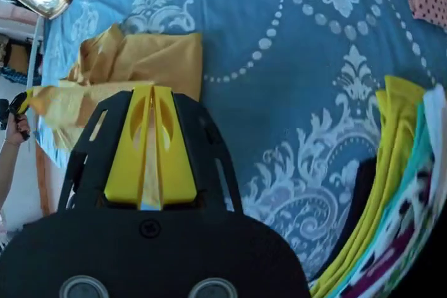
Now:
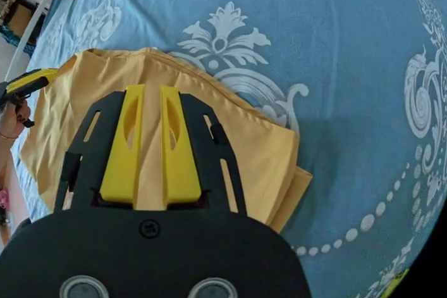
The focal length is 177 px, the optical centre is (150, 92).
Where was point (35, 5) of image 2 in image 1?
[26, 40]
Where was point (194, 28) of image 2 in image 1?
[136, 1]
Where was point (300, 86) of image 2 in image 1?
[188, 0]
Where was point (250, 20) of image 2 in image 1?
out of view
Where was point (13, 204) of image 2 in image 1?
hidden
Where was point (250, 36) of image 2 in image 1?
out of view
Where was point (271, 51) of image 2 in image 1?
out of view
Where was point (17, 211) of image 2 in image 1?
hidden
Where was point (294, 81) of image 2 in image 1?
out of view
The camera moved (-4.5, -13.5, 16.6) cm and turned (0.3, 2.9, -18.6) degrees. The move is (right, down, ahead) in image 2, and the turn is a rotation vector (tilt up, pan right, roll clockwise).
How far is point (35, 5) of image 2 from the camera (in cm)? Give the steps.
Match in image 1: (26, 40)
Lens distortion: too large to triangulate
Depth ≈ 170.7 cm
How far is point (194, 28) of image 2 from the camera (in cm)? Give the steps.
Match in image 1: (136, 1)
Lens distortion: too large to triangulate
Depth ≈ 24.2 cm
